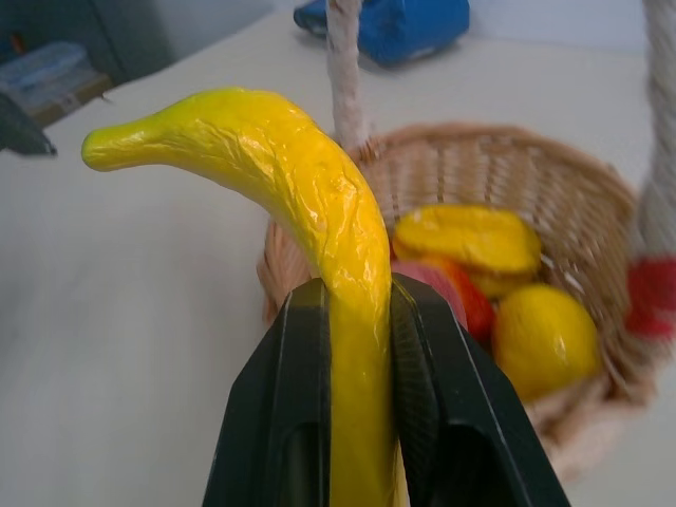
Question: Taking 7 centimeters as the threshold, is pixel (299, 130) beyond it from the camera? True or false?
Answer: True

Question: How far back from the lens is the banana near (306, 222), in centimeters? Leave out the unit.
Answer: 9.5

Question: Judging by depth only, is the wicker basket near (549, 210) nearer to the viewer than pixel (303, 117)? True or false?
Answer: False

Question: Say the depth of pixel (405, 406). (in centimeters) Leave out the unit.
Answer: 7.1

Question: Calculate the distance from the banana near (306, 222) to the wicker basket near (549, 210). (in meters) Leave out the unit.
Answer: 0.208

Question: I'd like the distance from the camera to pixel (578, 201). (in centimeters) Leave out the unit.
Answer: 23.4

